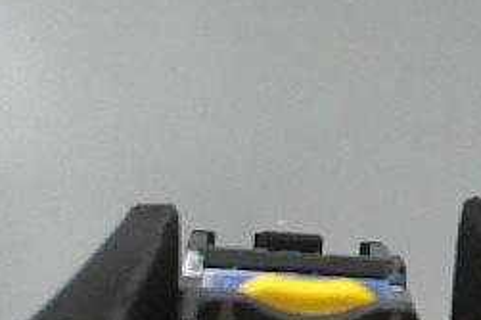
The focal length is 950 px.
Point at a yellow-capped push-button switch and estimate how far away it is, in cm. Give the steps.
Pixel: (294, 296)
Edge pixels: (242, 292), (374, 299)
Apparent span = sqrt((374 - 242)**2 + (299 - 292)**2) = 132 px
True span ~ 1.5 cm
Depth = focal length * true span / apparent span = 950 * 1.5 / 132 = 10.8 cm
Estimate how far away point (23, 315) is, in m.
1.533
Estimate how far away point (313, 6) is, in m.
2.492
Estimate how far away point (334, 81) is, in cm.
214.9
